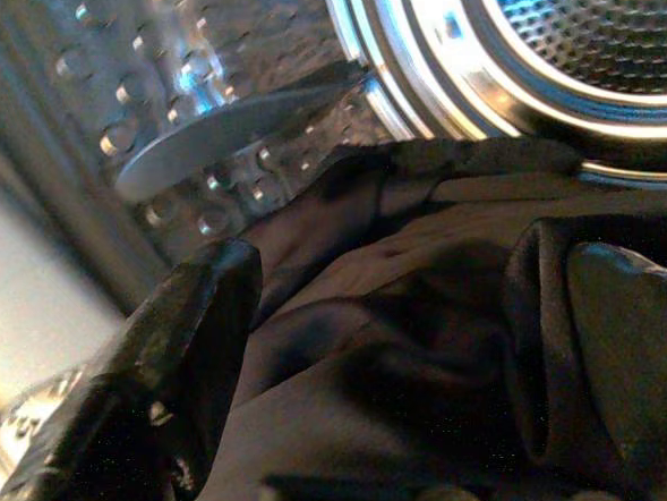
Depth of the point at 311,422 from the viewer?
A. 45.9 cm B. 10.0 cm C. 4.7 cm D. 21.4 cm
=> B. 10.0 cm
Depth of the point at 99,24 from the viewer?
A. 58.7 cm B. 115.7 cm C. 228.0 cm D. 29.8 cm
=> D. 29.8 cm
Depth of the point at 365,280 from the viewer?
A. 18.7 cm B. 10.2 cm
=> A. 18.7 cm
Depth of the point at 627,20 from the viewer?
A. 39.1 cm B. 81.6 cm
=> A. 39.1 cm
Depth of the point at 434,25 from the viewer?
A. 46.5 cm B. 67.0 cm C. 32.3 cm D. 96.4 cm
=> A. 46.5 cm
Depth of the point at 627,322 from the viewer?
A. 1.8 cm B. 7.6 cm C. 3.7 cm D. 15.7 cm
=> B. 7.6 cm
